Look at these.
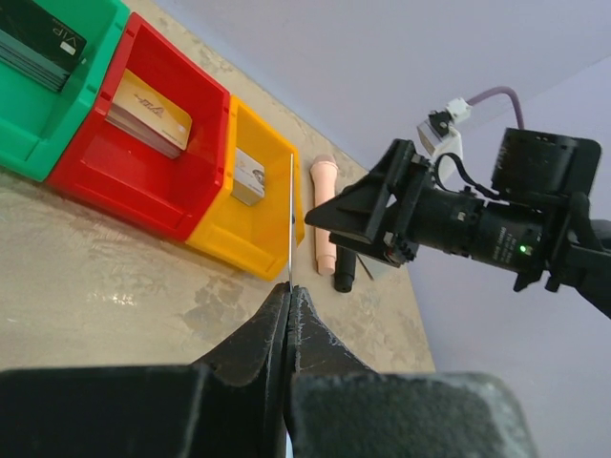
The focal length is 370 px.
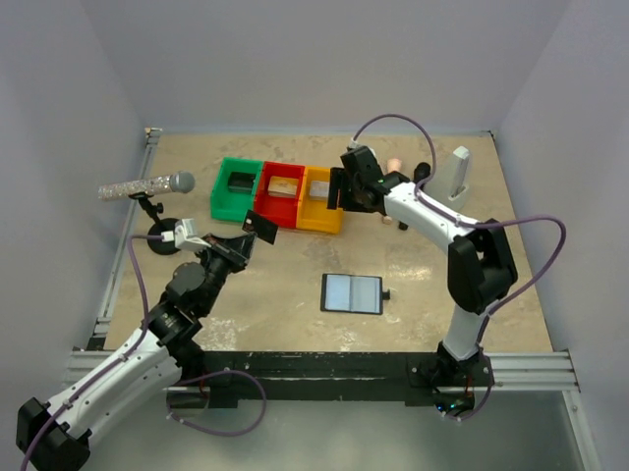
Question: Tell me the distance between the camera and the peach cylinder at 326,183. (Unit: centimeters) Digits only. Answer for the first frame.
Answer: 64.3

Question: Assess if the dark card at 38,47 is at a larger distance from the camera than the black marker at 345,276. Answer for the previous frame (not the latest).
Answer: no

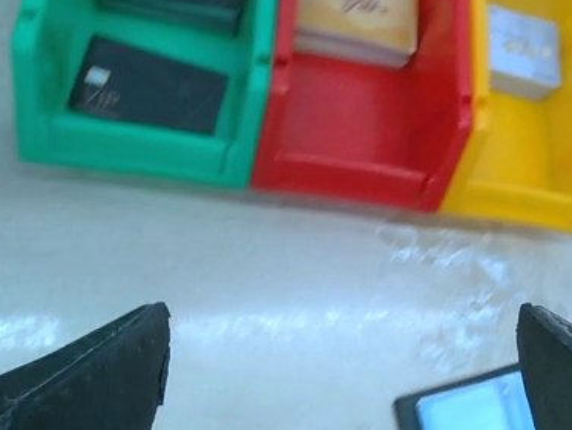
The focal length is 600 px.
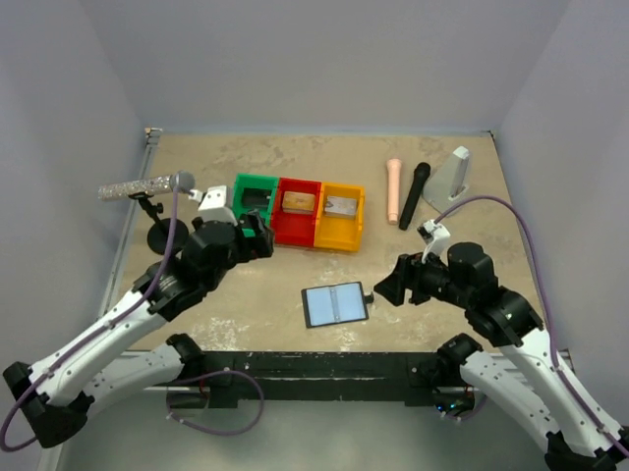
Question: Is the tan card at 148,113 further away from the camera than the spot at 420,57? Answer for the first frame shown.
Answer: no

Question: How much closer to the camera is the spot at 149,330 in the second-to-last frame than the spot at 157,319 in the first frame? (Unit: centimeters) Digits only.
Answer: 18.9

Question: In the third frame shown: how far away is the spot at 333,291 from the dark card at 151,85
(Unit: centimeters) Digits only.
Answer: 16.9

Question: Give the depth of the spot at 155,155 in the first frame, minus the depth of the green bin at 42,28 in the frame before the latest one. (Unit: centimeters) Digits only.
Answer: 9.4

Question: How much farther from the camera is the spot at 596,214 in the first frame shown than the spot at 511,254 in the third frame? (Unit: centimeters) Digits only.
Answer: 29.9

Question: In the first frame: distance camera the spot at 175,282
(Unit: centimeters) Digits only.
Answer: 35.7

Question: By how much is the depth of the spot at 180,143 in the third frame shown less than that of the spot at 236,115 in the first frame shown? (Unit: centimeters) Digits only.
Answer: 7.6

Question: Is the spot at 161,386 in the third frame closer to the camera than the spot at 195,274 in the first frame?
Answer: yes

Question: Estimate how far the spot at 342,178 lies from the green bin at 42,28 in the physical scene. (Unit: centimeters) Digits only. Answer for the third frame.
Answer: 17.4

